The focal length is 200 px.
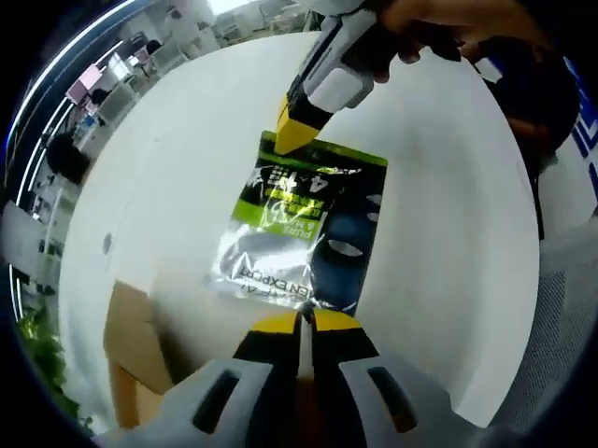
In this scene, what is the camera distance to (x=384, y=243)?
14.0cm

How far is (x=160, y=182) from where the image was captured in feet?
0.71

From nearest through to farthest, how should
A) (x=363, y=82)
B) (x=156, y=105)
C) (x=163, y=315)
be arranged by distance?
(x=363, y=82)
(x=163, y=315)
(x=156, y=105)

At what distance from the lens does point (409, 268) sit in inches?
5.11

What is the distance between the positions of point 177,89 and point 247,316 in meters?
0.58

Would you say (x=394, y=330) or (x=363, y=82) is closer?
(x=363, y=82)

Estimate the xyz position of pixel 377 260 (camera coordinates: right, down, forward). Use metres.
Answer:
(0.052, 0.028, 0.136)

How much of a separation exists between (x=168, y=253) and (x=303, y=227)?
0.15 meters

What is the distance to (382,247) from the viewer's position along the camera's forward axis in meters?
0.14

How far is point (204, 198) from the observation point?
7.35 inches

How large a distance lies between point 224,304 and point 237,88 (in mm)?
328

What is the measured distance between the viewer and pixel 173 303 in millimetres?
150

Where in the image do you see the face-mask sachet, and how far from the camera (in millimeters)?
(297, 233), 151 millimeters

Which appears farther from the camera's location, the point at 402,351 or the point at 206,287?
the point at 206,287

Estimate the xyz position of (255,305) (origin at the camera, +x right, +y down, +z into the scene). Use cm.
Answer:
(-3.9, 6.4, 13.9)

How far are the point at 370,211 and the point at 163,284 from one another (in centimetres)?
21.2

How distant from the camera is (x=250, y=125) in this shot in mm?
215

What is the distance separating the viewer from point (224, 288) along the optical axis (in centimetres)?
14.5
